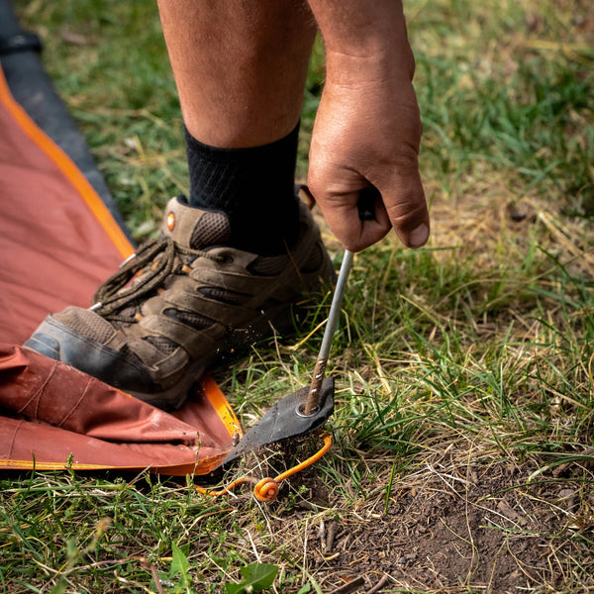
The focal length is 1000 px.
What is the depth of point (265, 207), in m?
0.898
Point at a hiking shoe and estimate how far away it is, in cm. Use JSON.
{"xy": [185, 307], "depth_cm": 89.0}
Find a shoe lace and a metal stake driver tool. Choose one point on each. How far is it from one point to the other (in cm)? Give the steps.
Shoe lace: pixel (142, 276), depth: about 91.4 cm
Metal stake driver tool: pixel (337, 302), depth: about 77.9 cm
Offset in the image plane: about 17.4 cm
Depth offset = 91.4 - 77.9 = 13.5 cm
Straight-line distance = sqrt(offset in the image plane^2 + depth offset^2) = sqrt(17.4^2 + 13.5^2) = 22.0 cm
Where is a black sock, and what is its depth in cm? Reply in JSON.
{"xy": [248, 191], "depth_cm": 88.1}
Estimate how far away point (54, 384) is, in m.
0.840
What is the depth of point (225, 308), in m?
0.901
